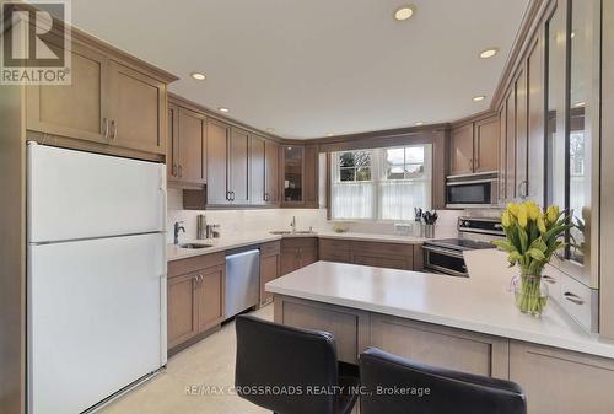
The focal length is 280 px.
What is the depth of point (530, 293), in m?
1.129
